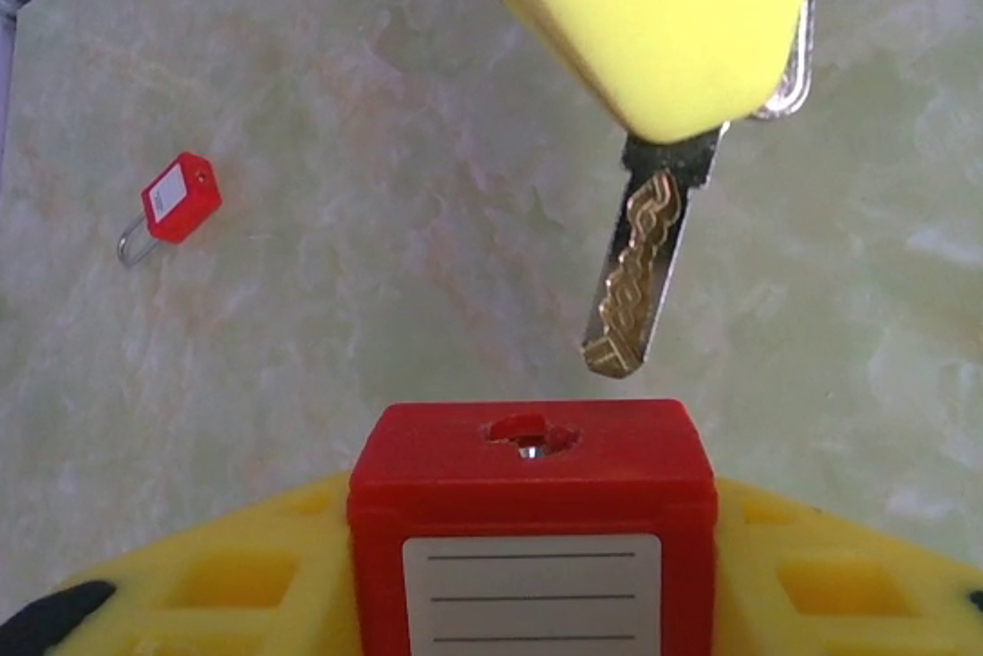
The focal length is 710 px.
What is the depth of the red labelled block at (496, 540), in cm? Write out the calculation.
Physical size: about 3.7 cm
Endpoints: (353, 540), (712, 540)
Apparent size = 712 - 353 = 359 px
Depth = focal length * physical size / apparent size = 710 * 3.7 / 359 = 7.3 cm
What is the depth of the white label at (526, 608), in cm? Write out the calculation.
Physical size: about 2.6 cm
Endpoints: (407, 608), (658, 608)
Apparent size = 658 - 407 = 251 px
Depth = focal length * physical size / apparent size = 710 * 2.6 / 251 = 7.4 cm
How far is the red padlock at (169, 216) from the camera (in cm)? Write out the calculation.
Physical size: about 4.3 cm
Endpoints: (143, 190), (189, 236)
Apparent size = sqrt((189 - 143)^2 + (236 - 190)^2) = 65 px
Depth = focal length * physical size / apparent size = 710 * 4.3 / 65 = 47.0 cm
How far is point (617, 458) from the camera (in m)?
0.075
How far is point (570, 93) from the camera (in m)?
0.338
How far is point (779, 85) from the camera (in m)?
0.073
